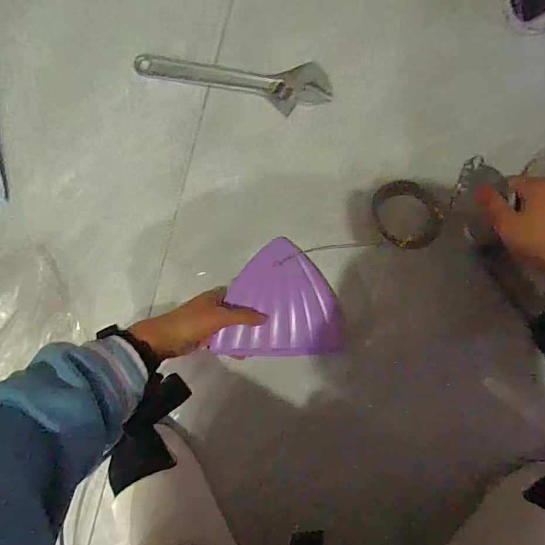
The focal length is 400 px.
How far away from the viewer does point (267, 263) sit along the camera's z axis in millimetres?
475

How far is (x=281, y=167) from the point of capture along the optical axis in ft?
1.656

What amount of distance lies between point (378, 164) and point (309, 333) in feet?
0.710

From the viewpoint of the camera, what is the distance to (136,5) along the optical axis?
1.709 ft

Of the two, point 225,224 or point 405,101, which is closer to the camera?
point 405,101

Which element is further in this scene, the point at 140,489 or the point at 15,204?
the point at 15,204

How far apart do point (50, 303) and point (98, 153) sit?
208 mm

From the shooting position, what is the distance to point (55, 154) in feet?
1.740

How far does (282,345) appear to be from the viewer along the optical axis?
0.478 metres

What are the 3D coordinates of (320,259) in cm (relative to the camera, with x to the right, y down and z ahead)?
(6.2, -1.7, 51.6)

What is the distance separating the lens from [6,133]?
1.763ft

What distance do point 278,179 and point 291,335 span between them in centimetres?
19.6

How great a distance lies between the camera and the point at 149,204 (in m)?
0.523

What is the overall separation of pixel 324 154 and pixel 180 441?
400mm

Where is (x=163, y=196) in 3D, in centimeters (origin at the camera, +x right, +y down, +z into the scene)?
(-14.2, -9.8, 52.1)

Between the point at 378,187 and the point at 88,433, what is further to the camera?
the point at 378,187

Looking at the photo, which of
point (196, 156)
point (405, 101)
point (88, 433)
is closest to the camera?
point (88, 433)

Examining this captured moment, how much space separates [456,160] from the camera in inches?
17.87

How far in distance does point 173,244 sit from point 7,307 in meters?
0.224

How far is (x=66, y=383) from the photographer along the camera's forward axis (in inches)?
11.90

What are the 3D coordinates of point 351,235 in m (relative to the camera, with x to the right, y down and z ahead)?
(0.099, -0.046, 0.505)

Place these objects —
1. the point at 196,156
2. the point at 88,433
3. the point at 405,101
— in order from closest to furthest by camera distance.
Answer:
the point at 88,433, the point at 405,101, the point at 196,156

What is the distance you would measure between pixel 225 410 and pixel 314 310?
18.5 centimetres
